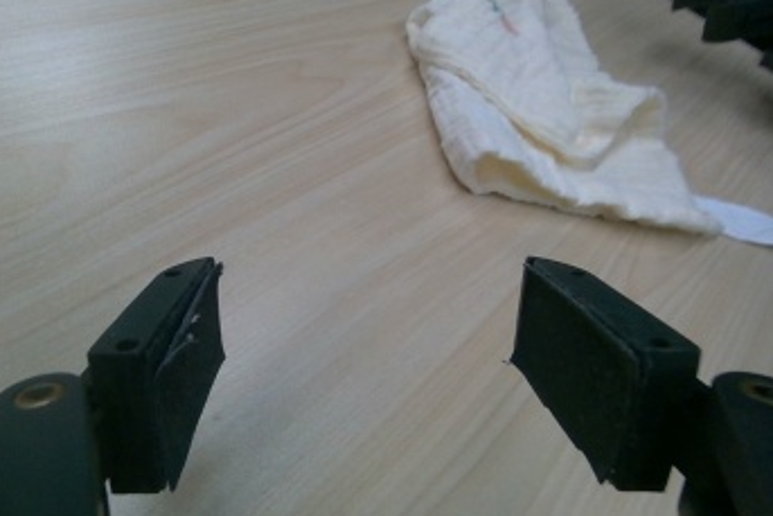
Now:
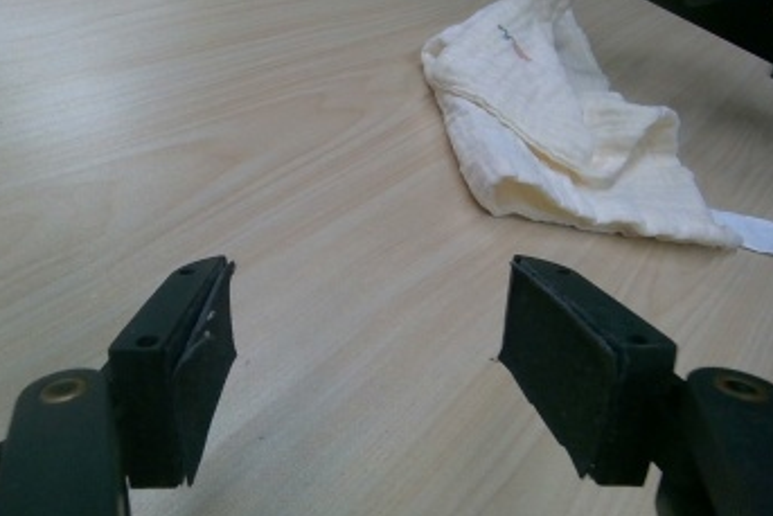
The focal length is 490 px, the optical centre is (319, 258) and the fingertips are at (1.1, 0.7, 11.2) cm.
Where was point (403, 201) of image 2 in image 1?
[380, 174]
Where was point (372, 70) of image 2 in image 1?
[355, 39]
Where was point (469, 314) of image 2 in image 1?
[444, 294]
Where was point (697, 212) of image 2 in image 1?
[680, 197]
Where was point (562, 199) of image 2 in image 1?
[544, 178]
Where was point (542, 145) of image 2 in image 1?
[526, 122]
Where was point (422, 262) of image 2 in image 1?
[397, 239]
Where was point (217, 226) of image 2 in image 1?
[181, 194]
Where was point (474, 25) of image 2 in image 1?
out of view
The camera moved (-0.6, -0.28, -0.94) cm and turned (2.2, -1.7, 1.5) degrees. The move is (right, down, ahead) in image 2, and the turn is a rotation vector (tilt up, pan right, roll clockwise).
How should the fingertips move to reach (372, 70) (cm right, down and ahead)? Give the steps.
In image 1: (355, 39)
Lens distortion: small, but the parallax is too slight for a reliable depth
Estimated depth: about 28.4 cm
Right of the camera = (x - centre x) * depth / focal length = (372 - 319) * 28.4 / 490 = 3.1 cm
Down from the camera = (y - centre y) * depth / focal length = (70 - 258) * 28.4 / 490 = -10.9 cm
Offset = (right, down, depth) - fingertips = (3.1, -10.9, 28.4) - (1.1, 0.7, 11.2) = (2.0, -11.6, 17.2) cm
If I closed now, would that point be between the fingertips? no
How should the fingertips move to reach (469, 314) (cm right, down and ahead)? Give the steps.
In image 1: (444, 294)
Lens distortion: small
Corrected for the turn = (444, 294) rotated by (-2.2, 1.7, -1.5) degrees = (461, 310)
Shift in x = 461 - 469 = -8 px, too small to triangulate
Estimated depth: about 18.4 cm
Right of the camera = (x - centre x) * depth / focal length = (469 - 319) * 18.4 / 490 = 5.6 cm
Down from the camera = (y - centre y) * depth / focal length = (314 - 258) * 18.4 / 490 = 2.1 cm
Offset = (right, down, depth) - fingertips = (5.6, 2.1, 18.4) - (1.1, 0.7, 11.2) = (4.5, 1.4, 7.2) cm
If I closed now, would that point be between the fingertips? no
